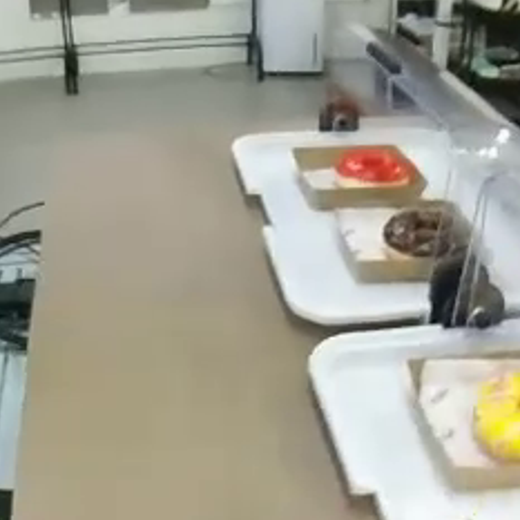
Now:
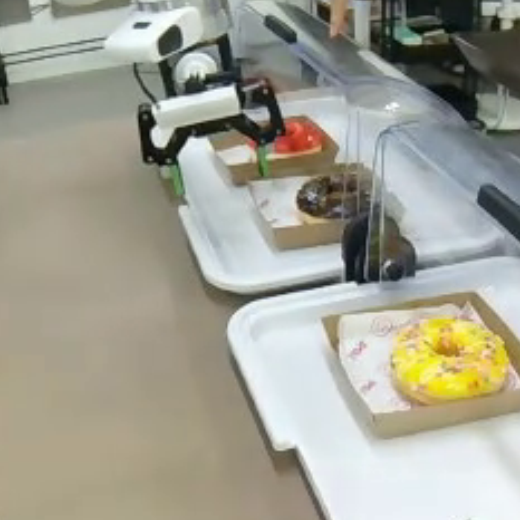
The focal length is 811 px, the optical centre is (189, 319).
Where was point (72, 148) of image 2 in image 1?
[155, 152]
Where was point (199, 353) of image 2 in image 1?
[277, 382]
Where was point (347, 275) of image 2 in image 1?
[432, 317]
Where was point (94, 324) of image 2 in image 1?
[172, 341]
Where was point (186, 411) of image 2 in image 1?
[263, 442]
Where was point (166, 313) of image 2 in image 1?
[246, 337]
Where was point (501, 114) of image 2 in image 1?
out of view
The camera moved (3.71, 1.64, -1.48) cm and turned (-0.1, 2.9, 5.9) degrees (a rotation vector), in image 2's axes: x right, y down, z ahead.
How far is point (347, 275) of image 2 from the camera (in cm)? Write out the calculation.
In image 1: (432, 317)
Lens distortion: too large to triangulate
Depth by eye ~ 72.2 cm
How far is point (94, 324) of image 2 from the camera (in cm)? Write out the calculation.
In image 1: (172, 341)
Lens distortion: small
Without the rotation = (172, 341) rotated by (0.1, -2.9, -5.9) degrees = (133, 343)
Shift in x = 133 - 94 = 39 px
Pixels from centre = 133 - 189 = -56 px
Depth = (focal length * move right - pixels from centre * move ahead) / shift = (811 * 3.71 - (-56) * (-1.48)) / 39 = (3008.81 - 82.88) / 39 = 2925.93 / 39 = 75.0 cm
